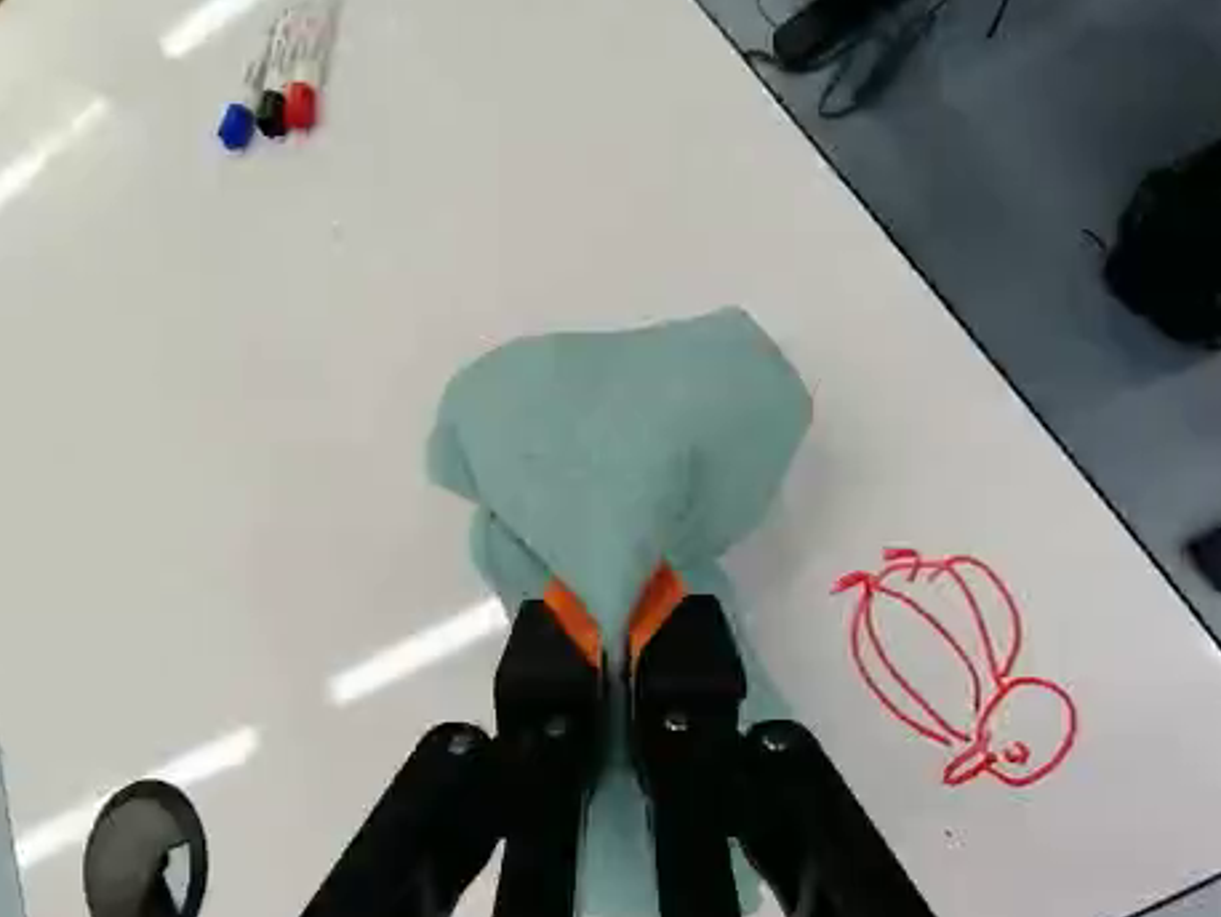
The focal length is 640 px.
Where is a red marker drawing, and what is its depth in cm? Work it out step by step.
Position in the image: (961, 667)
Edge pixels: (883, 710), (1024, 630)
Size in pixels = √((1024 − 883)² + (710 − 630)²) = 162 px
Physical size ≈ 6.4 cm
Distance from the camera = focal length × physical size ÷ size in pixels = 640 × 6.4 ÷ 162 = 25.3 cm
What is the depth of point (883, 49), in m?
1.182
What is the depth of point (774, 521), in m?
0.291
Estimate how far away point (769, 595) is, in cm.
28.5
